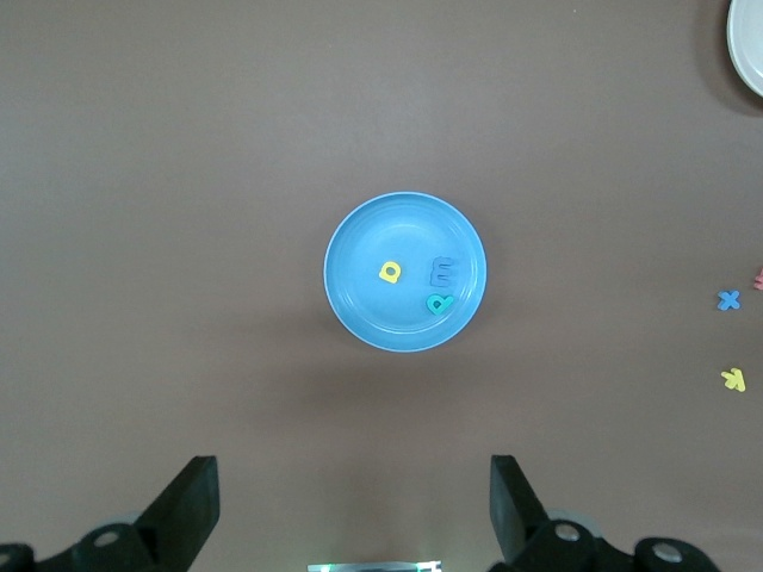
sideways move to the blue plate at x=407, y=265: right by 37mm
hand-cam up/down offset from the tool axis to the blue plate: up by 58mm
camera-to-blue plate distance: 576mm
